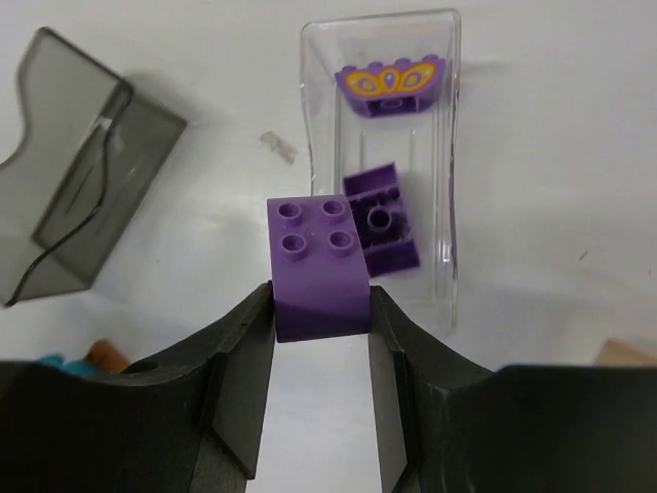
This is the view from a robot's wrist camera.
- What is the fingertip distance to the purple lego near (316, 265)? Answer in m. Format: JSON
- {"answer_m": 0.016}
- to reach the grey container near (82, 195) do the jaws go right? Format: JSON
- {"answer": false}
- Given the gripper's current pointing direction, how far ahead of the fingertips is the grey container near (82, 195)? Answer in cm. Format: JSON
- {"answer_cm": 14.6}
